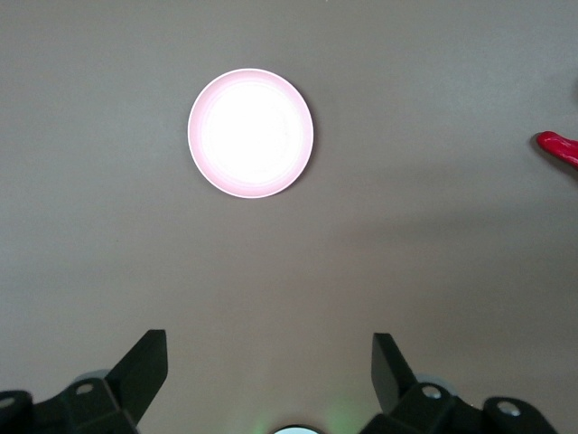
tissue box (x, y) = tissue box not found
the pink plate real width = 8 inches
